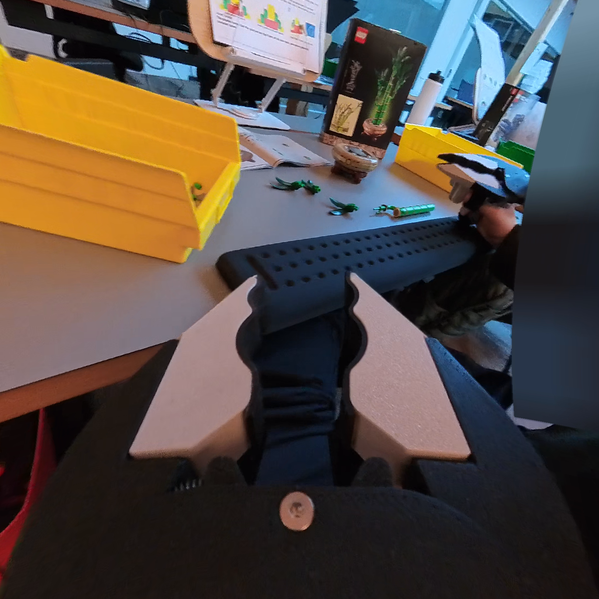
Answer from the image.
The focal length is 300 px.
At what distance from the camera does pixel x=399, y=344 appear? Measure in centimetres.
9.0
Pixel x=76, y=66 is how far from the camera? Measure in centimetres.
55.5
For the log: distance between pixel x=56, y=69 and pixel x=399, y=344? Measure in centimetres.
51.6
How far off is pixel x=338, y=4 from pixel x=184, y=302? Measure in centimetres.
228.2
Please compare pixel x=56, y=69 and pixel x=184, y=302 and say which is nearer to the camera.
pixel x=184, y=302
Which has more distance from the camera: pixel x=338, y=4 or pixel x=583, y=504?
pixel x=338, y=4
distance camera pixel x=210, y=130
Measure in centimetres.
40.4
